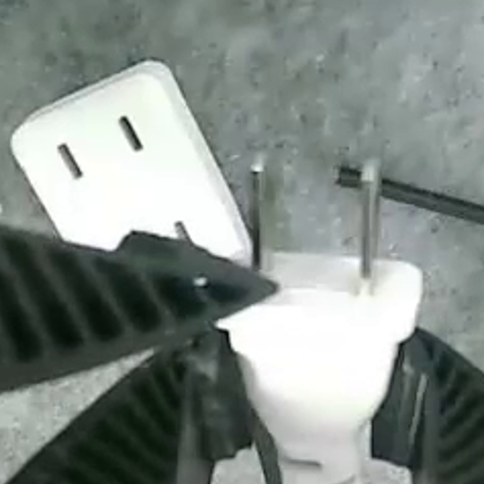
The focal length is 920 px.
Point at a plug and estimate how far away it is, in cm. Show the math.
Pixel: (319, 342)
Edges: (230, 332), (394, 367)
Size in pixels = √((394 − 230)² + (367 − 332)²) = 168 px
True size ≈ 2.0 cm
Depth = focal length × true size ÷ size in pixels = 920 × 2.0 ÷ 168 = 11.0 cm
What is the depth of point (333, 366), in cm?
10.9
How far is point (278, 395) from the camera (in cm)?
11.2
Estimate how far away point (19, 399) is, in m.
0.198
